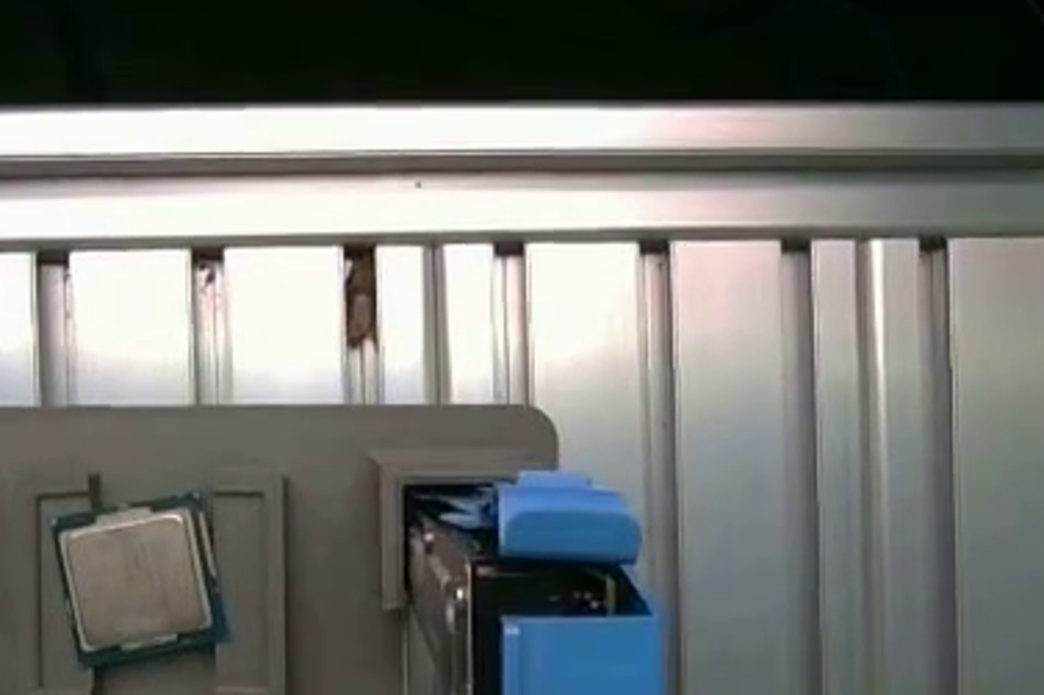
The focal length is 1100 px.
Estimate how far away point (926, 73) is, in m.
1.081
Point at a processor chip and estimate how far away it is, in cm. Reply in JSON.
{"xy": [142, 593], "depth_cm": 27.2}
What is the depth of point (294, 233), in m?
0.294
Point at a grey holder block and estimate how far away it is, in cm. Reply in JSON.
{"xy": [247, 497], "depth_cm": 27.9}
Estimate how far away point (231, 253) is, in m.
0.293
